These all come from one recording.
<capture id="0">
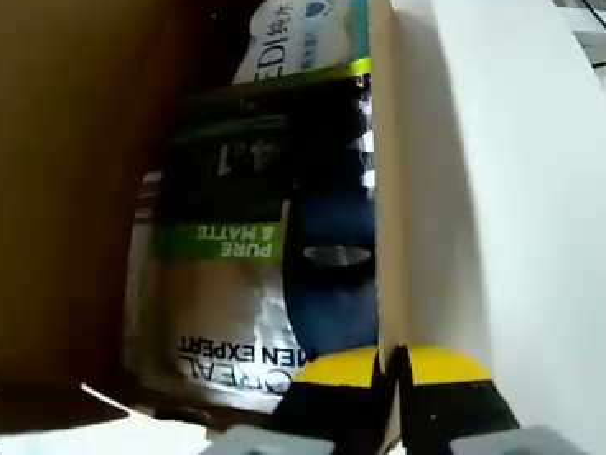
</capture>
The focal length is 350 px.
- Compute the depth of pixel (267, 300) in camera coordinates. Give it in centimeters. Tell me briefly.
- Approximately 14.3 centimetres.
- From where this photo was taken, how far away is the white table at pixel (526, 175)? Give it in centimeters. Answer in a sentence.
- It's 17.1 centimetres away.
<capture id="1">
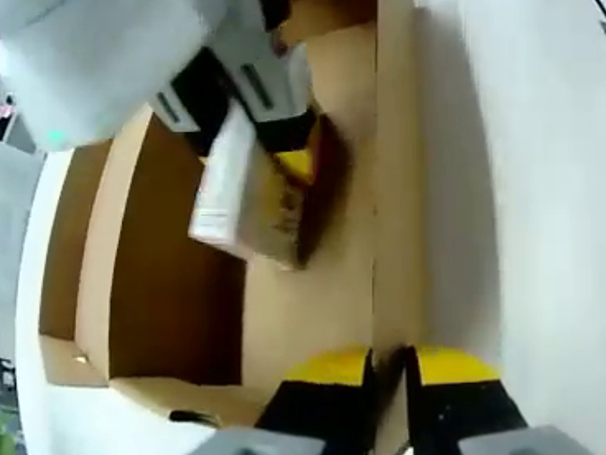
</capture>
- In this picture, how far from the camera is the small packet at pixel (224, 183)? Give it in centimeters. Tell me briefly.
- Roughly 16.2 centimetres.
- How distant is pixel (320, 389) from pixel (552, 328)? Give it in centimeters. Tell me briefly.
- About 12.8 centimetres, straight-line.
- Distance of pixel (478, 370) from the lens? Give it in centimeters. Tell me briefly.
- Roughly 8.3 centimetres.
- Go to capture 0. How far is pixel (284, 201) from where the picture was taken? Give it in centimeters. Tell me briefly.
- Maybe 15.4 centimetres.
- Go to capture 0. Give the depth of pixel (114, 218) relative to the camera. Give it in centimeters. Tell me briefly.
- Approximately 17.8 centimetres.
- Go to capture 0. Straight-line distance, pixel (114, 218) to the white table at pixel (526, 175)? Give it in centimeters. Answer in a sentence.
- They're about 24.0 centimetres apart.
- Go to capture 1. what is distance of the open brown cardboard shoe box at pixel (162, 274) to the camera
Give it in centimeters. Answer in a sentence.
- Its depth is about 21.1 centimetres.
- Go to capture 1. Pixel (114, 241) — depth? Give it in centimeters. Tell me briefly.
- Somewhere near 19.2 centimetres.
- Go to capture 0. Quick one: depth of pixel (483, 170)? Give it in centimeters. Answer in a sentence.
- Pixel (483, 170) sits about 18.4 centimetres away.
